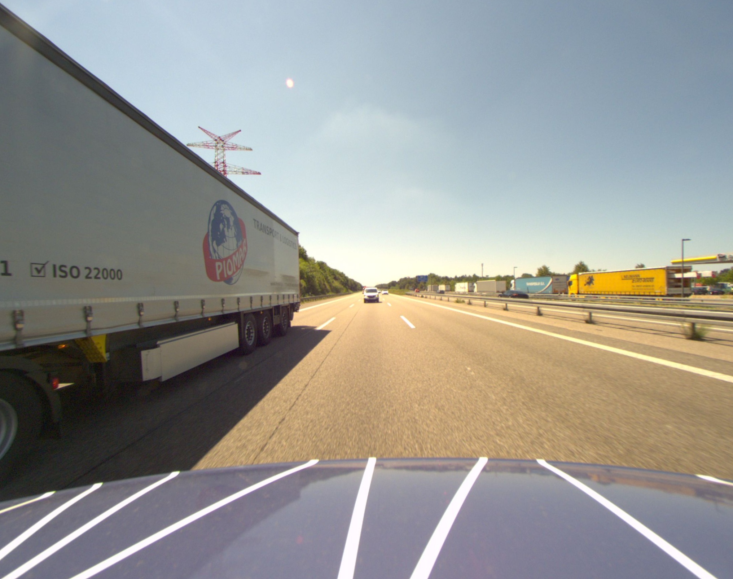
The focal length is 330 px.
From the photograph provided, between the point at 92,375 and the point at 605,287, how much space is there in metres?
49.9

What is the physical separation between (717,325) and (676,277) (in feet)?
120

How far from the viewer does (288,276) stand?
39.4 feet

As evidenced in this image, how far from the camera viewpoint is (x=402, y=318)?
17627mm

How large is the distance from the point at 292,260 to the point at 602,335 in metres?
10.7

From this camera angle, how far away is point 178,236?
5276 millimetres

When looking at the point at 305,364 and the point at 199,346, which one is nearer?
the point at 199,346

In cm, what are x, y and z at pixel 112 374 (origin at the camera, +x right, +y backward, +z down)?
(-336, -439, 113)

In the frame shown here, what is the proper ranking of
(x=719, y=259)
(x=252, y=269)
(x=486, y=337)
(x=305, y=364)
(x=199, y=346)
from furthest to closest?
(x=719, y=259)
(x=486, y=337)
(x=252, y=269)
(x=305, y=364)
(x=199, y=346)

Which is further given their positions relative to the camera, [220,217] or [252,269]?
[252,269]

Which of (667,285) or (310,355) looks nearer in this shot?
(310,355)

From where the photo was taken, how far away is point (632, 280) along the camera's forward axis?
3676 centimetres

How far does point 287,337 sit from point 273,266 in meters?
2.93

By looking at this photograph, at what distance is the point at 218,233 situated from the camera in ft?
21.9

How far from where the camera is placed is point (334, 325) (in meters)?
15.3

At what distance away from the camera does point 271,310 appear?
9.80m

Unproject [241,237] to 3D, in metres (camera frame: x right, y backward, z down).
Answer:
(-2.94, -7.79, -1.21)

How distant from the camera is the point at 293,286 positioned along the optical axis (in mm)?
12881

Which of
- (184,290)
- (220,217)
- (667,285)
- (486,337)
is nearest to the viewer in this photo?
(184,290)

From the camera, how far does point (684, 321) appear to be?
26.7 ft

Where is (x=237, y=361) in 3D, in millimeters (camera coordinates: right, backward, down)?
(-3137, -8020, 1752)

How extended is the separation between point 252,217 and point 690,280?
4295 centimetres

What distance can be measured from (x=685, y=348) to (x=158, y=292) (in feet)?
36.8
